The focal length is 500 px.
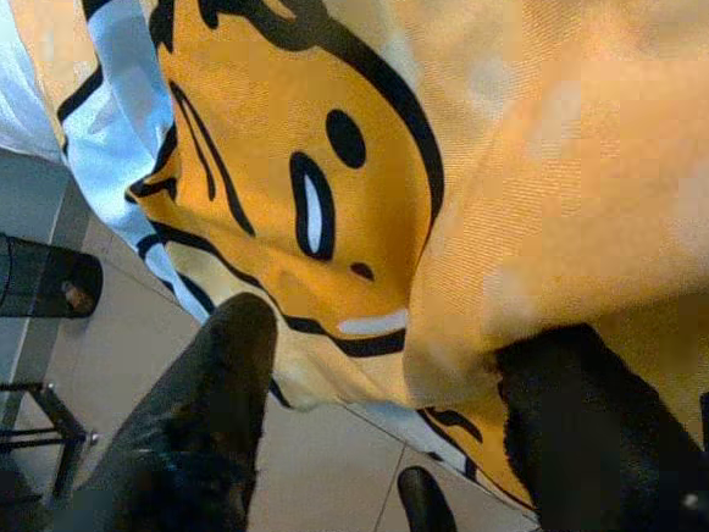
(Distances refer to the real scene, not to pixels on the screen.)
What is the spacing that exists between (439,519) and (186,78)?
28.16 inches

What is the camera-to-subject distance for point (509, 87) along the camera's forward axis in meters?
0.077

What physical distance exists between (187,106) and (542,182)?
0.114 m

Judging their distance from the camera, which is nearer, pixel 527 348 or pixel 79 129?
pixel 527 348

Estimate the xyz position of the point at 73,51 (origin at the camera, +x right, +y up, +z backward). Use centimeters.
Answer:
(-12.4, 9.5, -21.5)

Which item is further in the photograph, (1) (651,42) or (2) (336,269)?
(2) (336,269)

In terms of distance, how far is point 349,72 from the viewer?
10.9 cm

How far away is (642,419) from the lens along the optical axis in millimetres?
64

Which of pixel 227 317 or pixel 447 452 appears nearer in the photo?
pixel 227 317

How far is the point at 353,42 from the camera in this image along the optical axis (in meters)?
0.105

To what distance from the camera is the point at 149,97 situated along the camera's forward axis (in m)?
0.193

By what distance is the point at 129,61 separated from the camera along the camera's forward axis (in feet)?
0.611

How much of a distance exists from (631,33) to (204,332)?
77mm

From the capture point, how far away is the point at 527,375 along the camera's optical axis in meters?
0.075

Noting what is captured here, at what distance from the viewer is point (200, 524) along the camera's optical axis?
0.201 feet

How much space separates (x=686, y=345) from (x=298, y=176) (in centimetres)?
9.4

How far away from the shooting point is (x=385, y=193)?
12.0 cm

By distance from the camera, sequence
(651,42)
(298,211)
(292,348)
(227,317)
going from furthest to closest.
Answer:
1. (292,348)
2. (298,211)
3. (227,317)
4. (651,42)

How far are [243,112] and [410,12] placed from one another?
5.5cm

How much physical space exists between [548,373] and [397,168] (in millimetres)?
61

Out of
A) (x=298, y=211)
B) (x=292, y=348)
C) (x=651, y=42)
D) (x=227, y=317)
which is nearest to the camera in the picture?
(x=651, y=42)

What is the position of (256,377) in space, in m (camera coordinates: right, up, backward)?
(-0.016, -0.019, -0.082)

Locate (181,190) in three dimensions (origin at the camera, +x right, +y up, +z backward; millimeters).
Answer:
(-70, 30, -197)
